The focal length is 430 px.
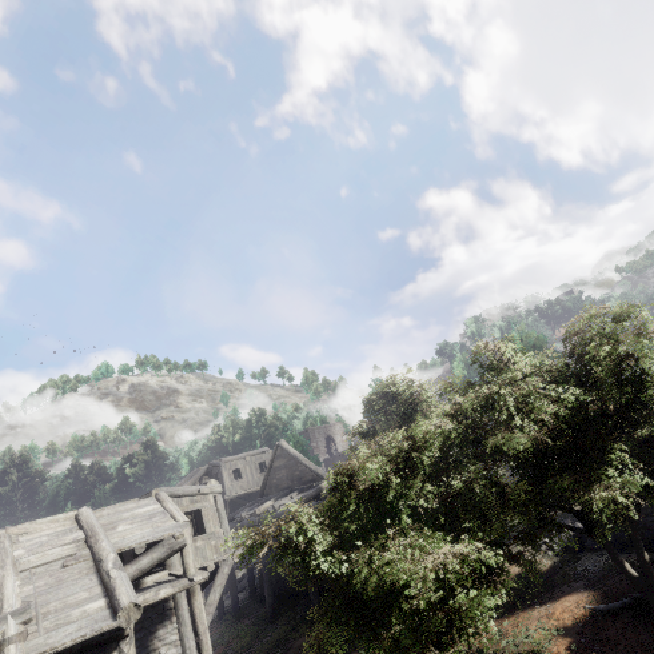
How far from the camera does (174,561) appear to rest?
1634 centimetres

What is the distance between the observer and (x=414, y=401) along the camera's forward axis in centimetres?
1837

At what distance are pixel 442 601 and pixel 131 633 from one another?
25.8 ft

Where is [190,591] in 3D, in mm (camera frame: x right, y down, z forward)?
(-4339, 8683, 14390)

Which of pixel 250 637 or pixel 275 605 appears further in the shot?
pixel 275 605

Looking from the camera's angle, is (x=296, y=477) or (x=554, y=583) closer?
(x=554, y=583)

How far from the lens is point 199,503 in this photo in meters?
17.7

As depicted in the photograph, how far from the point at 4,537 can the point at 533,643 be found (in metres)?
16.3

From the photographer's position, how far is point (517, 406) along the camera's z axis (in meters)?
10.1

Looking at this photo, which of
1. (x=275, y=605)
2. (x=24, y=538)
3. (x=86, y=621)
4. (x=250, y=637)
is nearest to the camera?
(x=86, y=621)

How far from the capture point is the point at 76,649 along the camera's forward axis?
10.5 m

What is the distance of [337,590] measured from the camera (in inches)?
393

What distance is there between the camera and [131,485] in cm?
7395

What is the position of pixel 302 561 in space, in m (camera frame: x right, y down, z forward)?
(-0.49, 5.31, 9.70)

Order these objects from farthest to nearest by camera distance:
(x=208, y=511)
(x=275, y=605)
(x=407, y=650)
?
(x=275, y=605)
(x=208, y=511)
(x=407, y=650)

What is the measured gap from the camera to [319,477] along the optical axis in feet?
80.7

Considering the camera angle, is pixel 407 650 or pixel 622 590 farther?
pixel 622 590

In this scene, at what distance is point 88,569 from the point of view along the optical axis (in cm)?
1267

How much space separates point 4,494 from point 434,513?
8489 centimetres

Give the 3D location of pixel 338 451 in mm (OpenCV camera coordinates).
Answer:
(2002, 17752, 60037)

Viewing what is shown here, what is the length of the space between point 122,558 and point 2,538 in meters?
8.69

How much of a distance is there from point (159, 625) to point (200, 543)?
2728 mm

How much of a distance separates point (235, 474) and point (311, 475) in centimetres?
2330
